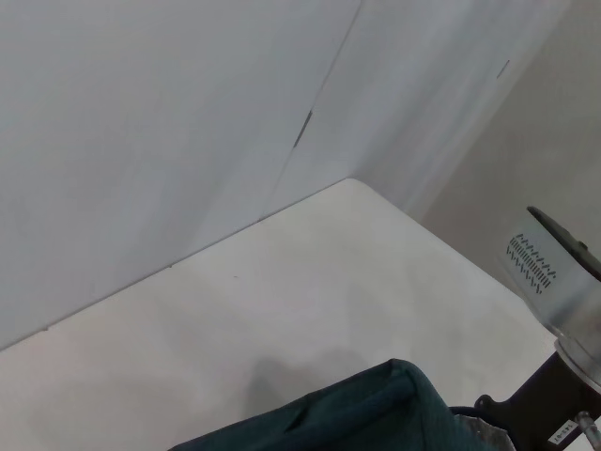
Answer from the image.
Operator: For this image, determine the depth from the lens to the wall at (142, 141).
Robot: 383 mm
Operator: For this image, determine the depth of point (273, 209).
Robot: 669 mm
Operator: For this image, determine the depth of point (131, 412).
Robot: 420 mm
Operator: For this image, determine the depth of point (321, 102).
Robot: 573 mm
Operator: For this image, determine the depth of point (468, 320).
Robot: 680 mm
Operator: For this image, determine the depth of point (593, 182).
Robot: 1576 mm
